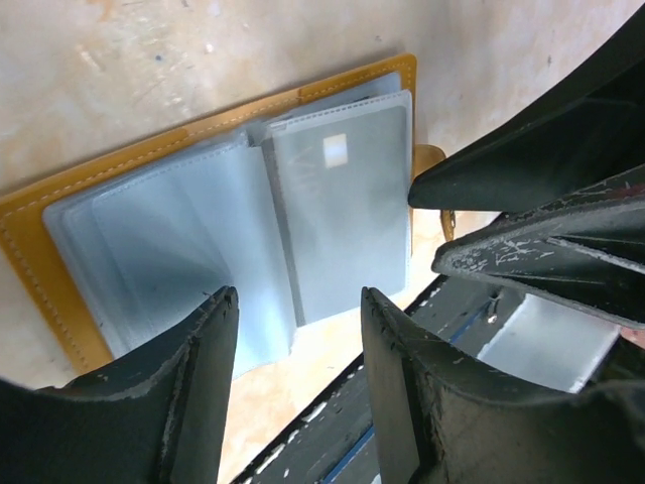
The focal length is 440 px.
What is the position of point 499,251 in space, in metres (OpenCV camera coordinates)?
(0.057, 0.003, 0.145)

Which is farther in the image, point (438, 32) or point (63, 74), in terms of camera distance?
point (438, 32)

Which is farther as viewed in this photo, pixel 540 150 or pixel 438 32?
pixel 438 32

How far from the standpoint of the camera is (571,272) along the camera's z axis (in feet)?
0.511

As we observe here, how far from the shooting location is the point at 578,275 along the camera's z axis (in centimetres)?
15.7

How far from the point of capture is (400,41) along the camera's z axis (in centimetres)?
18.1

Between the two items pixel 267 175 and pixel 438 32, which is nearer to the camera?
pixel 267 175

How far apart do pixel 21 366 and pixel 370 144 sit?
0.133m

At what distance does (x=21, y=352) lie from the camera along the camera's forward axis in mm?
122

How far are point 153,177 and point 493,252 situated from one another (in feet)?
0.358

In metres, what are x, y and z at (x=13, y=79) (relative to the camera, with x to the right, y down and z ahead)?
(-0.073, -0.039, 0.098)

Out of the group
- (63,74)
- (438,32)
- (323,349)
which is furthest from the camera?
(323,349)

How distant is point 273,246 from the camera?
0.154m

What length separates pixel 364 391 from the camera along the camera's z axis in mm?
269

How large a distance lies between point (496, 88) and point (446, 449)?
22.8 cm

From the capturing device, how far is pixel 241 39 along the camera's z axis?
0.438 feet

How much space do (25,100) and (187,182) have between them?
0.149 ft

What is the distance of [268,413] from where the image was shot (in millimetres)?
214

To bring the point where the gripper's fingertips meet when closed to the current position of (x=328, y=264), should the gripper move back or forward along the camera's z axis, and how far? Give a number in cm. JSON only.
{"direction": "forward", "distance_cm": 2.4}

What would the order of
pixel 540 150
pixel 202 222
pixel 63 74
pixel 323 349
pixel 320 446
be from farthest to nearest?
pixel 320 446 → pixel 323 349 → pixel 540 150 → pixel 202 222 → pixel 63 74

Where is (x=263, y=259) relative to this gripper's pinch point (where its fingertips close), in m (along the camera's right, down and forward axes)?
(-0.012, -0.013, 0.003)

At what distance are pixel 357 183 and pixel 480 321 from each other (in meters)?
0.226

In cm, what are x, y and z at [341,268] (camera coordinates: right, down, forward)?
(0.7, 1.1, 17.7)

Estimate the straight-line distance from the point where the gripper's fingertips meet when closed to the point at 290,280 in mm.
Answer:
22

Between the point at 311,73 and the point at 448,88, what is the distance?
0.089 metres

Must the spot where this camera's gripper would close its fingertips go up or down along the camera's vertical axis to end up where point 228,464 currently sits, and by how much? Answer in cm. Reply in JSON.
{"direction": "down", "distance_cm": 8.8}

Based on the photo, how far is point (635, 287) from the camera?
0.157 metres
